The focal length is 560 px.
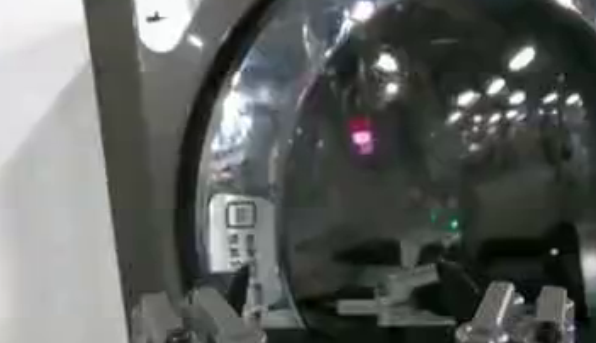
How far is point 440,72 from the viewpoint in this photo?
22.52 inches

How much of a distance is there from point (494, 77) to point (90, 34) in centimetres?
40.3

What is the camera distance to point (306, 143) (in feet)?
1.74

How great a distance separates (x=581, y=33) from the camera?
0.58 metres

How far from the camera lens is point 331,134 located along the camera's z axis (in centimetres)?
54.5

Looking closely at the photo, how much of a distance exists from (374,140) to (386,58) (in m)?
0.08

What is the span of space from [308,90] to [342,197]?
0.371 ft

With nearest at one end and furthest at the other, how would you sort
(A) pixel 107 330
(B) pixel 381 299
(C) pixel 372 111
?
1. (B) pixel 381 299
2. (C) pixel 372 111
3. (A) pixel 107 330

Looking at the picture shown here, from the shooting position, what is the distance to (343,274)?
554 mm

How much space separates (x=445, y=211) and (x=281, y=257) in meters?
0.18

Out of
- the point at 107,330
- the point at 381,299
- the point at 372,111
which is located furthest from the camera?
the point at 107,330

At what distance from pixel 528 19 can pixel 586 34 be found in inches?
2.54

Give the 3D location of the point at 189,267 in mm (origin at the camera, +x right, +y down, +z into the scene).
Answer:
(-97, 86, 515)

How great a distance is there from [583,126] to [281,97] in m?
0.34

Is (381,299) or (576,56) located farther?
(576,56)

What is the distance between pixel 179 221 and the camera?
0.51m

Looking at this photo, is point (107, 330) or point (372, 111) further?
point (107, 330)

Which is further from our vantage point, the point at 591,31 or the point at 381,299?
the point at 591,31

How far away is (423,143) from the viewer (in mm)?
568

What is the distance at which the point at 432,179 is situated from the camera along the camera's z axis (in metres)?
0.57

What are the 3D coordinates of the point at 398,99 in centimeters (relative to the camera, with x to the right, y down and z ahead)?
(10.2, -7.4, 56.3)

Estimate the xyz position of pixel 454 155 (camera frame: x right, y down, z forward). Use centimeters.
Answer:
(16.1, -1.7, 57.0)

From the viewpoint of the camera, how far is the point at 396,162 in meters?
0.56
